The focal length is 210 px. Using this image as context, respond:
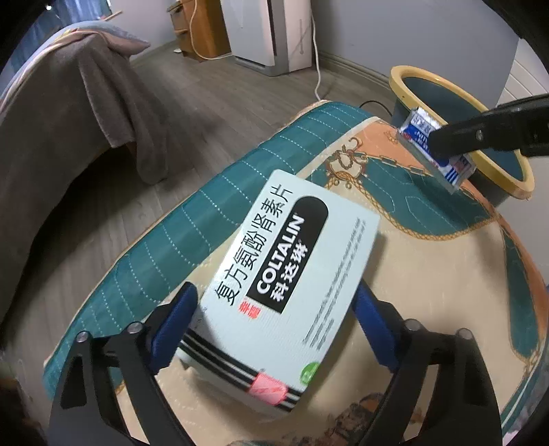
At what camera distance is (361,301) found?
0.093m

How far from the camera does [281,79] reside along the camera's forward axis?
0.702 m

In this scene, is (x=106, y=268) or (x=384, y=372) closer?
(x=384, y=372)

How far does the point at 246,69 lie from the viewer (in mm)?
796

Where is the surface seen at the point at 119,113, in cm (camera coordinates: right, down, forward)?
(-33.6, -24.4, 31.6)

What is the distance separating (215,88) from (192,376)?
92.7cm

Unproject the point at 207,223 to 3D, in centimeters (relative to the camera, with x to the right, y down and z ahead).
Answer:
(-4.3, -0.2, 13.1)

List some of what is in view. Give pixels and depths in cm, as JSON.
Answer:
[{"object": "medicine box", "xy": [288, 271], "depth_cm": 10.3}, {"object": "flattened carton", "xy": [418, 134], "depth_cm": 10.0}]

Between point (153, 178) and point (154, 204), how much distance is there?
78 mm

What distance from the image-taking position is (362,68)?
610mm

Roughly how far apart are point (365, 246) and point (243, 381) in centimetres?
9.5

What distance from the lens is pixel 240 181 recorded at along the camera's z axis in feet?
0.468

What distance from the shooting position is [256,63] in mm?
735

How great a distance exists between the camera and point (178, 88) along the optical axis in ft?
2.583

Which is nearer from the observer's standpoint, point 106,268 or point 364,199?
point 364,199

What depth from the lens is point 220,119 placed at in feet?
1.927

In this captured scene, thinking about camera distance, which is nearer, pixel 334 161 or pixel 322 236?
pixel 322 236

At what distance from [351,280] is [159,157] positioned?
560 mm
